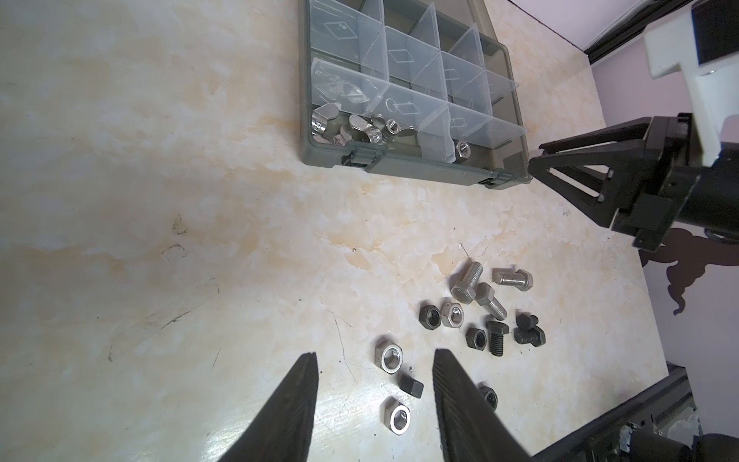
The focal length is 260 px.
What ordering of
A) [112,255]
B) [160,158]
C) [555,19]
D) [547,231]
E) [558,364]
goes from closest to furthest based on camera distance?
[112,255], [160,158], [558,364], [547,231], [555,19]

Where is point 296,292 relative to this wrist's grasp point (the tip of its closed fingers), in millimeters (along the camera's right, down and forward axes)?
(-65, 8, 129)

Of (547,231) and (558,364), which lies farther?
(547,231)

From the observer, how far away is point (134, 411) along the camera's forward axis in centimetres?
16.5

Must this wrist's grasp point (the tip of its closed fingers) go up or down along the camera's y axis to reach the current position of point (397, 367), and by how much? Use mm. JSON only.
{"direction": "down", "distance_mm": 76}

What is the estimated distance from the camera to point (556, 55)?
0.575 meters

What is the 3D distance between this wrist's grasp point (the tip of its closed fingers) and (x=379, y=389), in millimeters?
175

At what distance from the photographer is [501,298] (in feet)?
1.108

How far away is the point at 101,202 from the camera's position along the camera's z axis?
17.7 centimetres

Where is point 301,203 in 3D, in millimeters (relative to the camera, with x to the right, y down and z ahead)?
(-66, -15, 241)

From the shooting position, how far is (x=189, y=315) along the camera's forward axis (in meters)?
0.187

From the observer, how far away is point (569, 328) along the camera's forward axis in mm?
392

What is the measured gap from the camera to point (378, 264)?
0.265 meters

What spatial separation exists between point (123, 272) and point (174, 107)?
0.123 metres

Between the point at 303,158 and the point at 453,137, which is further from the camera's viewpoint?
the point at 453,137

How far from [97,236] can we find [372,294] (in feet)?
0.691

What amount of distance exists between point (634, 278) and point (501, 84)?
19.20 inches

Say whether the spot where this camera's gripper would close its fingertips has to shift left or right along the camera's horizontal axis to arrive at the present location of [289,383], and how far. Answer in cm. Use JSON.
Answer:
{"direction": "left", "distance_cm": 2.3}

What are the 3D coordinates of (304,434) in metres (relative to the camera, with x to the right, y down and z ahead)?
(-0.021, 0.062, 0.080)

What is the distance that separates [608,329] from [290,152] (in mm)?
573

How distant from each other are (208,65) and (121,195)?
0.406ft

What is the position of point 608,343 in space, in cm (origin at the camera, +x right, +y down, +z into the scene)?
(39.7, 19.4, 43.3)

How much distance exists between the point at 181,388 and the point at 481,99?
395 millimetres

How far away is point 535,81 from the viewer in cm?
50.3

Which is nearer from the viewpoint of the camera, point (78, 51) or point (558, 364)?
point (78, 51)

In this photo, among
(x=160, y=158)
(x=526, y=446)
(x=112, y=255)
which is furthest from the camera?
(x=526, y=446)

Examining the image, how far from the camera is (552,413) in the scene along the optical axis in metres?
0.338
